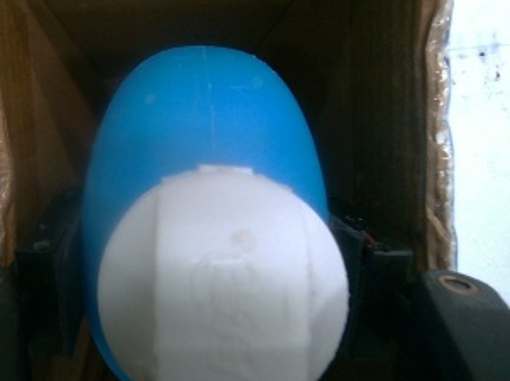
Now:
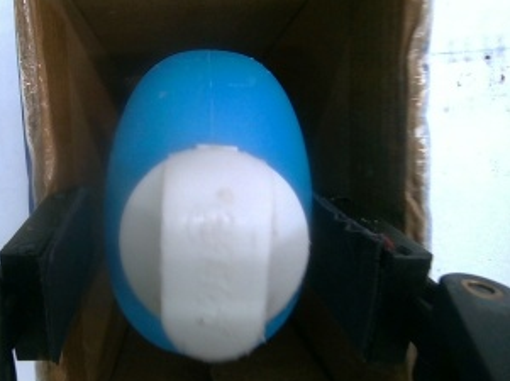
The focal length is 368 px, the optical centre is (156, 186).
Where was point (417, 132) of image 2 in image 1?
[439, 138]
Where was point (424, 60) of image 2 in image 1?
[444, 52]
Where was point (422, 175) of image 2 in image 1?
[446, 188]
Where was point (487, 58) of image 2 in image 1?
[481, 55]
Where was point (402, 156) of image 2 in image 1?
[421, 166]
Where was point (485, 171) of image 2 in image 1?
[482, 173]
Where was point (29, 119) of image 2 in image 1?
out of view
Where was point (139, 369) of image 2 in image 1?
out of view
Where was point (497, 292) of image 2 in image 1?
on the gripper
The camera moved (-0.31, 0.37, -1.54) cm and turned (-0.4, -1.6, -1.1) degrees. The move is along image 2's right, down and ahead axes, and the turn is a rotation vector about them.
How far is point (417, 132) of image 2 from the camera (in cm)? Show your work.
In image 1: (439, 138)
Lens distortion: small
Corrected for the turn = (439, 138) rotated by (0.4, 1.6, 1.1) degrees = (457, 140)
Shift in x = 457 - 417 = 40 px
Pixels from centre = 457 - 156 = 301 px
Depth = (focal length * move right - pixels from centre * move ahead) / shift = (368 * (-0.31) - 301 * (-1.54)) / 40 = (-114.08 - (-463.54)) / 40 = 349.46 / 40 = 8.7 cm
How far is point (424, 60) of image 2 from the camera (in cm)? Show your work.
In image 1: (444, 52)
Lens distortion: small
Corrected for the turn = (444, 52) rotated by (0.4, 1.6, 1.1) degrees = (464, 52)
Shift in x = 464 - 424 = 40 px
Pixels from centre = 464 - 156 = 308 px
Depth = (focal length * move right - pixels from centre * move ahead) / shift = (368 * (-0.31) - 308 * (-1.54)) / 40 = (-114.08 - (-474.32)) / 40 = 360.24 / 40 = 9.0 cm
